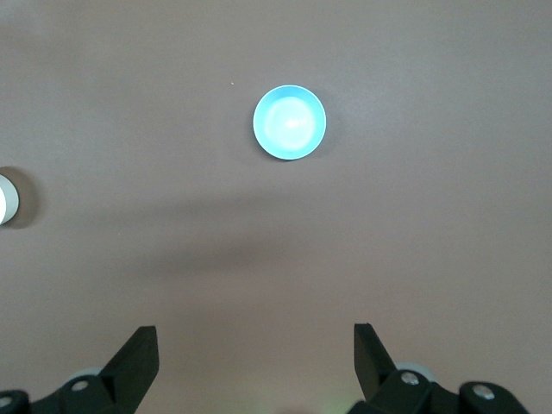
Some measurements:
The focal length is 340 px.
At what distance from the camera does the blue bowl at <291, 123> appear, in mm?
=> Estimated at 589 mm.
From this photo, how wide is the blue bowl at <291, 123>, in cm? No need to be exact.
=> Around 13 cm across.
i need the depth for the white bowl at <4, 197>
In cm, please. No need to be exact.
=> The white bowl at <4, 197> sits about 59 cm away.
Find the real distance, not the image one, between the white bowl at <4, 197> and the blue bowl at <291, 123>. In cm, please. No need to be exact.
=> 53 cm
